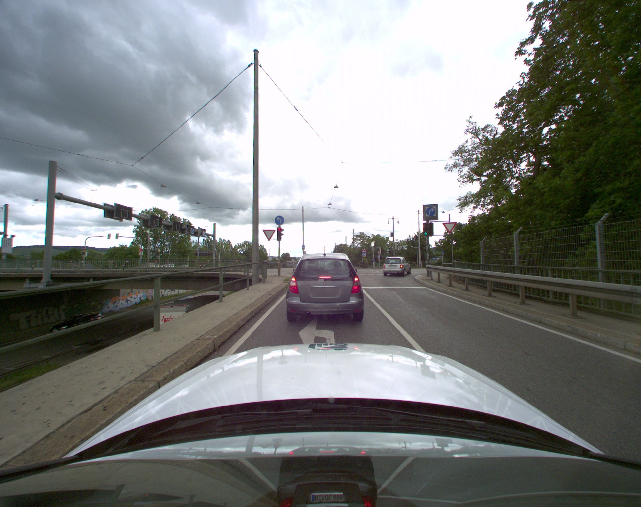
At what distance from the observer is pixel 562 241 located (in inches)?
482

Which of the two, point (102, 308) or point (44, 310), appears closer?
point (44, 310)

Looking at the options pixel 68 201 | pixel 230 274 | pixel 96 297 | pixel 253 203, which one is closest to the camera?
pixel 253 203

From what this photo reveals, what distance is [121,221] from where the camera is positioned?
75.7 feet

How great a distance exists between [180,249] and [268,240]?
75315 mm

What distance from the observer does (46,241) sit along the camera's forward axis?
1646 cm

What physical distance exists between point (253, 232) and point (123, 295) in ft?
142

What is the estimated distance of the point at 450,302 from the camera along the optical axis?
7.59 meters

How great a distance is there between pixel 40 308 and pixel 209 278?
1073 inches

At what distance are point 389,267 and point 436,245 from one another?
129ft

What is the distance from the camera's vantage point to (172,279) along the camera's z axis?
59.1 ft

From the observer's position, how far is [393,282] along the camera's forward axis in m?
13.0

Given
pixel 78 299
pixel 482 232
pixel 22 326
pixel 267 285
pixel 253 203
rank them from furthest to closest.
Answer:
pixel 78 299 > pixel 22 326 > pixel 482 232 > pixel 253 203 > pixel 267 285

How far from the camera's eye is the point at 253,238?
1173 cm

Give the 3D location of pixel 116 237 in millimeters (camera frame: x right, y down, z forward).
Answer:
(-39032, -2683, 44979)

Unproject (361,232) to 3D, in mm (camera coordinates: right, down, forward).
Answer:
(11520, -6114, 75439)

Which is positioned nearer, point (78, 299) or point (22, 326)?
point (22, 326)

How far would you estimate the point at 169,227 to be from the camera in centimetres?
3000

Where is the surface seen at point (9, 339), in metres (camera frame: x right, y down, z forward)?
(-32.19, 8.75, 24.46)

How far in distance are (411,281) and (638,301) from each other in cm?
966

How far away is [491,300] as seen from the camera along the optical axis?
23.0 ft

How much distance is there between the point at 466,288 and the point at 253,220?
9792 mm
